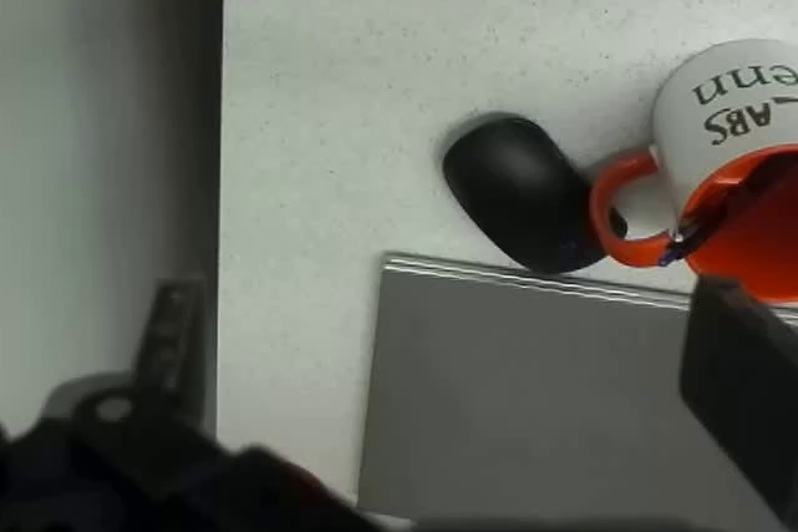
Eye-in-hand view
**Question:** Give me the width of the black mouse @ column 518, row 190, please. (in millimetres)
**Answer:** 61mm

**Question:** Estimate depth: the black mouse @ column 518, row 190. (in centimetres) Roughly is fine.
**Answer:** 49cm

